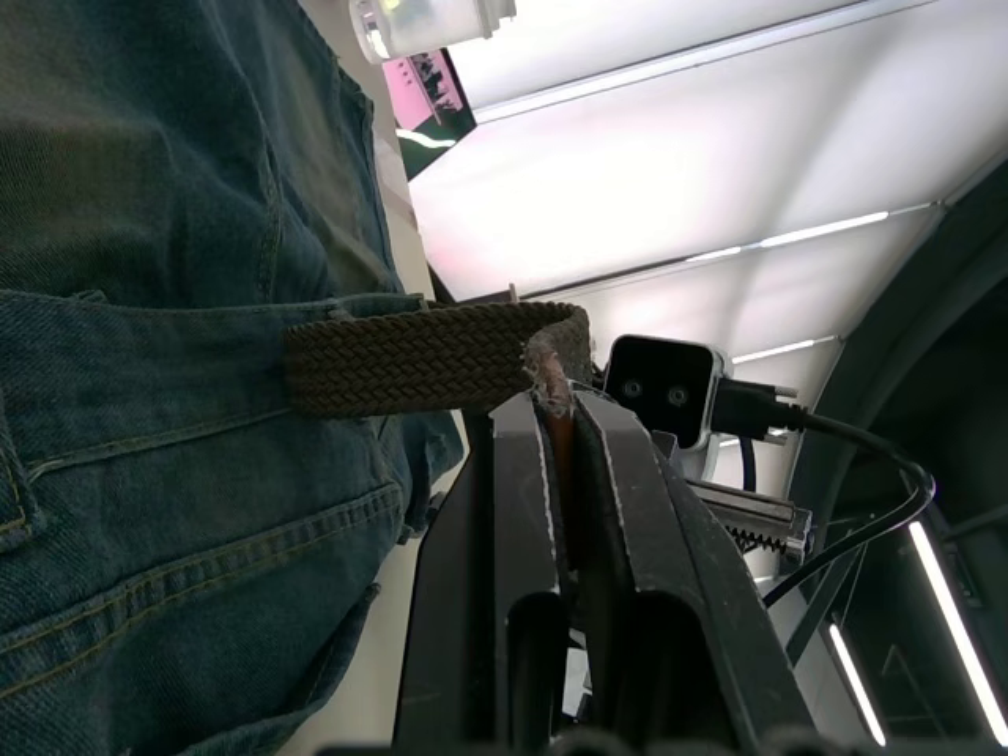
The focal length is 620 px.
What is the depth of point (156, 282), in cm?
19.7
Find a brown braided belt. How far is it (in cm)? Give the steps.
Pixel: (466, 355)
Opposite edges: (436, 305), (439, 408)
Apparent span = sqrt((439 - 436)^2 + (408 - 305)^2) = 103 px
Actual span: about 3.3 cm
Depth = focal length * actual span / apparent span = 620 * 3.3 / 103 = 19.9 cm
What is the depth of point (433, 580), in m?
0.063
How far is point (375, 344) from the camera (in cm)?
21.9
